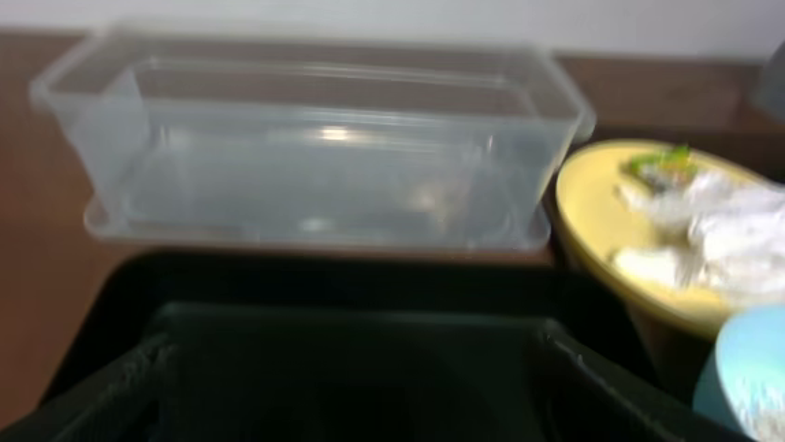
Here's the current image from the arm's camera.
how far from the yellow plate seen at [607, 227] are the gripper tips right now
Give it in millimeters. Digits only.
294

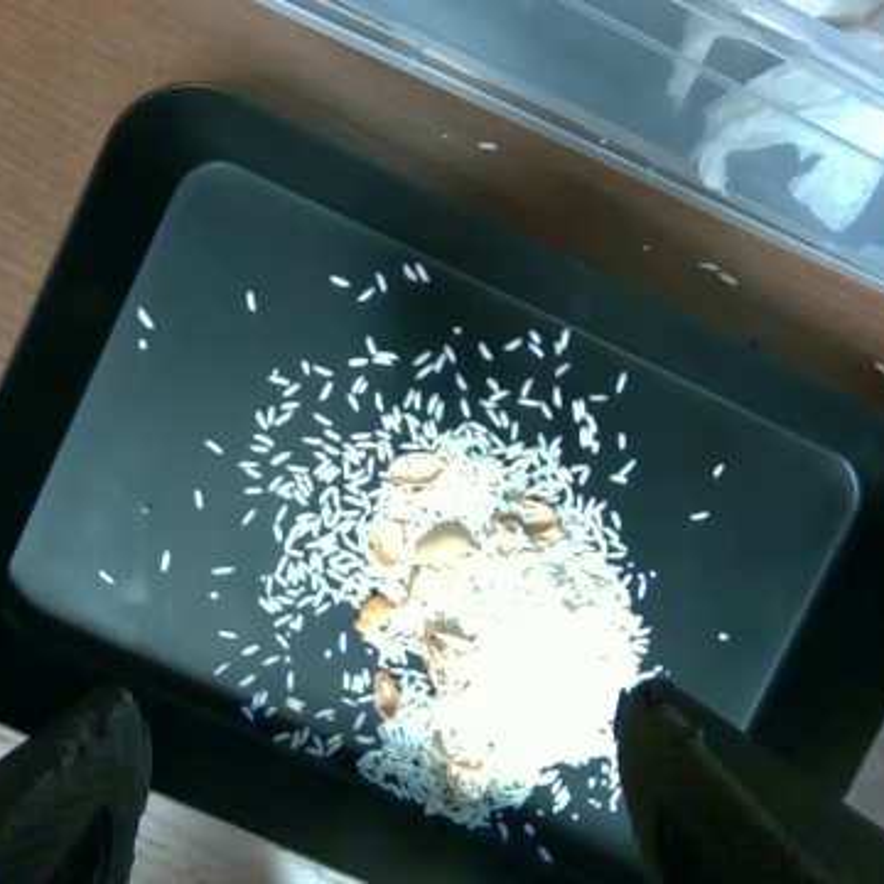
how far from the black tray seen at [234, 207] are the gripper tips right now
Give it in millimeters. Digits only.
196

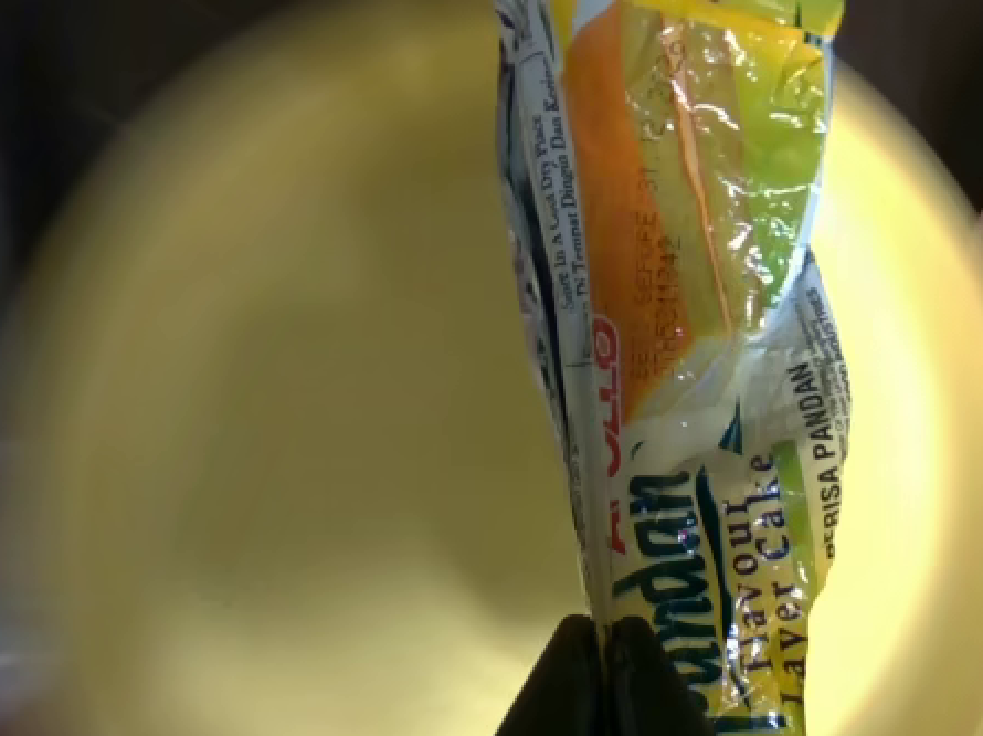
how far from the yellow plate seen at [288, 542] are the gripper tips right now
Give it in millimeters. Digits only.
68

